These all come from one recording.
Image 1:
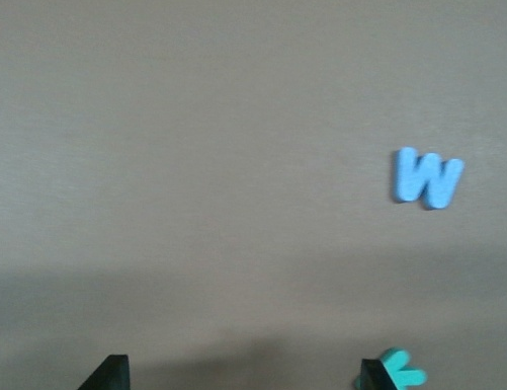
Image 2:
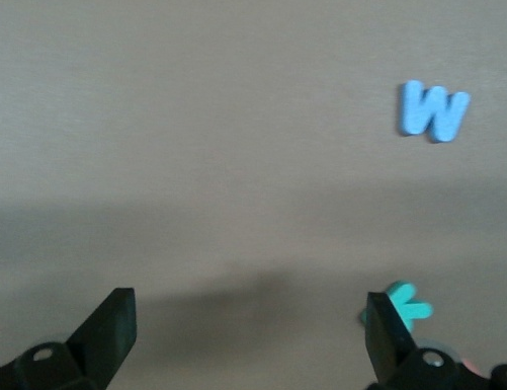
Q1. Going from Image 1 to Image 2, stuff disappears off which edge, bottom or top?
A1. Top

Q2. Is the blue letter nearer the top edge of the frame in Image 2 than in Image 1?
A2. Yes

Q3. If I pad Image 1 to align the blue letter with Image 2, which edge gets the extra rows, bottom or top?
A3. Bottom

